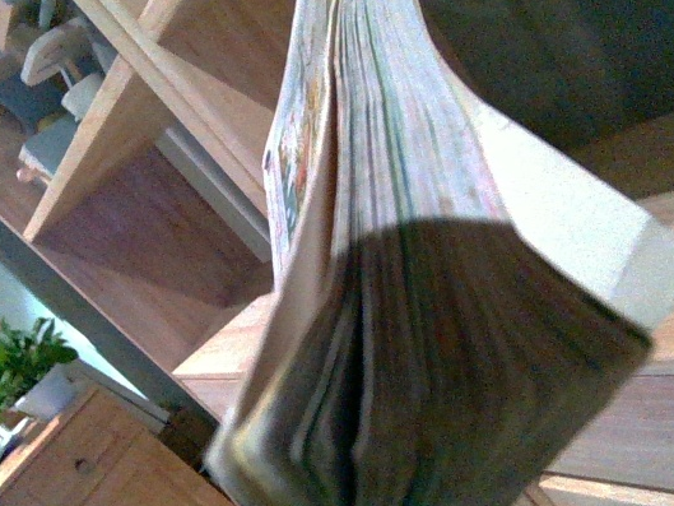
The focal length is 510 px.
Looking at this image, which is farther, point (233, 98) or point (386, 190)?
point (233, 98)

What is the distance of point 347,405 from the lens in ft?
0.215

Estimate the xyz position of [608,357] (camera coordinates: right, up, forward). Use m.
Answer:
(0.038, -0.015, 0.073)

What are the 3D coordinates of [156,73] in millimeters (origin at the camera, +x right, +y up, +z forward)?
(-127, 126, 353)

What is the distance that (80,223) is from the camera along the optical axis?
90.7 cm

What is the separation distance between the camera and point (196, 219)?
1.060m

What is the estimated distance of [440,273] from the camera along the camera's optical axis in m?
0.070

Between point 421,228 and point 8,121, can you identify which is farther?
point 8,121

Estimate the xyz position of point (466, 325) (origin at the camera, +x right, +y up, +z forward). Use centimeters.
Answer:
(1.8, -1.0, 6.9)

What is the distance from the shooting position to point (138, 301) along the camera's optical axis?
95.3cm

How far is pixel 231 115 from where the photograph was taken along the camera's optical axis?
1.186 feet

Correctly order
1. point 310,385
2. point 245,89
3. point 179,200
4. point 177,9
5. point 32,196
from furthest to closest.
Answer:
point 179,200 > point 32,196 > point 245,89 > point 177,9 > point 310,385

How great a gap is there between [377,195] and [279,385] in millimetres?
29

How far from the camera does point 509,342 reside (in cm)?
7.0

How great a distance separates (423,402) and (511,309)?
1.8 cm

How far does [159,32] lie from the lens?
1.081 ft

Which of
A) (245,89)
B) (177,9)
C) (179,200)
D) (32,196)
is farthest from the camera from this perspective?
(179,200)

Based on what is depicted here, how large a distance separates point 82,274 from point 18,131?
268 mm

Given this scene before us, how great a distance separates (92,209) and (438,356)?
981mm

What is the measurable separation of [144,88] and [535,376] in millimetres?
448

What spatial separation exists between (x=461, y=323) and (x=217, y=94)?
329mm

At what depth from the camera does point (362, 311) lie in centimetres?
6.7

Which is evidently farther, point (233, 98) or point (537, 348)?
point (233, 98)
